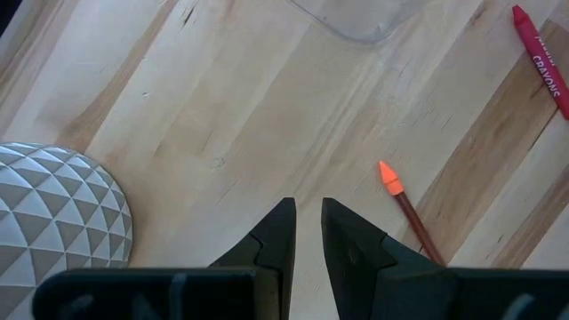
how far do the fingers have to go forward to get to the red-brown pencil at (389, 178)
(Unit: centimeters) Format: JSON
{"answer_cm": 8.5}

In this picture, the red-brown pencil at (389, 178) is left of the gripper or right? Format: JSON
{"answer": "right"}

